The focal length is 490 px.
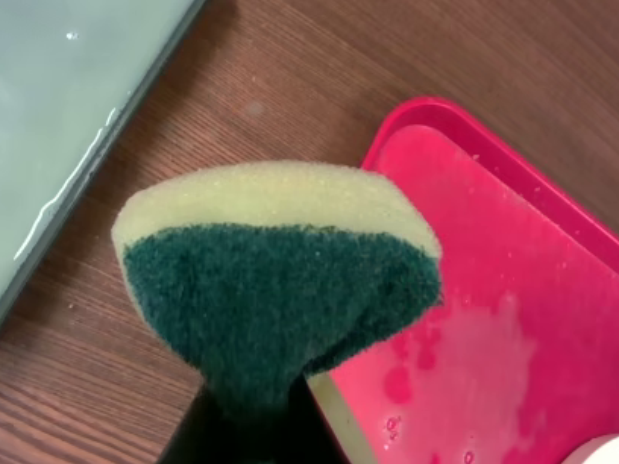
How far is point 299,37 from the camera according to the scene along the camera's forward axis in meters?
0.298

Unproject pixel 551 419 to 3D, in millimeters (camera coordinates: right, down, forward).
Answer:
(166, 129, 362)

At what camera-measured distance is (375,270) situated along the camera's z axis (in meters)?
0.078

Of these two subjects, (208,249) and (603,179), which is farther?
(603,179)

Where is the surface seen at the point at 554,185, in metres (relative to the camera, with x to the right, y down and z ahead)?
(0.168, -0.032, 0.357)

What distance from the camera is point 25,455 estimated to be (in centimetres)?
22.0

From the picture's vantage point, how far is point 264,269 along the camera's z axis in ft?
0.241

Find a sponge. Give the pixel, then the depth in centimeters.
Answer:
(279, 291), 7.5 centimeters

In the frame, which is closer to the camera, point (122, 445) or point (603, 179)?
point (122, 445)

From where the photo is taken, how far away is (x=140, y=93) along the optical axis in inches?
9.33

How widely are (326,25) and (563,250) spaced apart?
0.769 ft

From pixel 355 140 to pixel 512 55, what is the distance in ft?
0.503

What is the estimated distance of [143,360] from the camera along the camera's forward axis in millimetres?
246

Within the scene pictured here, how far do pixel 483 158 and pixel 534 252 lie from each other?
0.079 metres

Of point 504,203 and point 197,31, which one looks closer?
point 197,31

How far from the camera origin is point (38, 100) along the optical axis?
227 millimetres

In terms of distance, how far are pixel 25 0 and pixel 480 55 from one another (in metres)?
0.294

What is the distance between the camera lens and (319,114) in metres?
0.300
